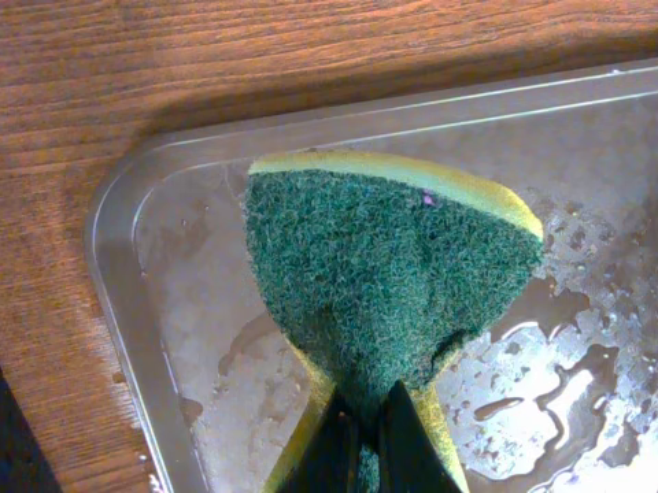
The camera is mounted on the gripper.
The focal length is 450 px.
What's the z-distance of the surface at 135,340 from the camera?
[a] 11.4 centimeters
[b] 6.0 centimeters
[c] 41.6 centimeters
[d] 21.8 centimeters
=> d
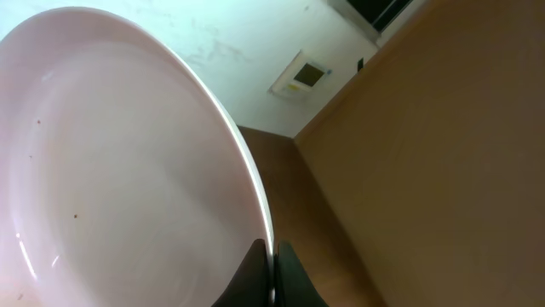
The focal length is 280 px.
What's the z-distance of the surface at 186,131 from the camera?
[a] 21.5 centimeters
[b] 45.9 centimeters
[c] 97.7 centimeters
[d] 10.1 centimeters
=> d
